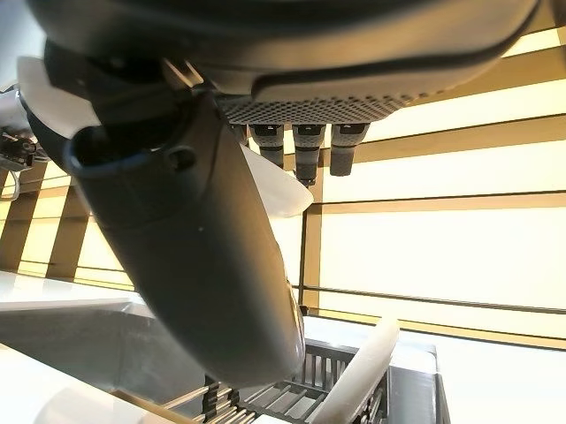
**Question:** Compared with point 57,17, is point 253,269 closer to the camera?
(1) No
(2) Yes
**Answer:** (1) No

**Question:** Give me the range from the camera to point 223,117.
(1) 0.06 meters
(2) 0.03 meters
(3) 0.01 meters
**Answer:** (1) 0.06 meters

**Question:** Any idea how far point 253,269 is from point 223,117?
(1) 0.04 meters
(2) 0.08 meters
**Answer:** (1) 0.04 meters

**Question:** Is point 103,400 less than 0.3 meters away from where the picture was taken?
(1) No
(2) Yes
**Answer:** (2) Yes

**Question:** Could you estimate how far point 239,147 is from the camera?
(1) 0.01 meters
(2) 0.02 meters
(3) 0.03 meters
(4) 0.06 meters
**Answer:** (4) 0.06 meters

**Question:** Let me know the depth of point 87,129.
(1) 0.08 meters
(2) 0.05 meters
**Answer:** (2) 0.05 meters

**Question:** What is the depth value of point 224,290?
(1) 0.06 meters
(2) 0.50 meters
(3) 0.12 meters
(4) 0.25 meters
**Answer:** (1) 0.06 meters

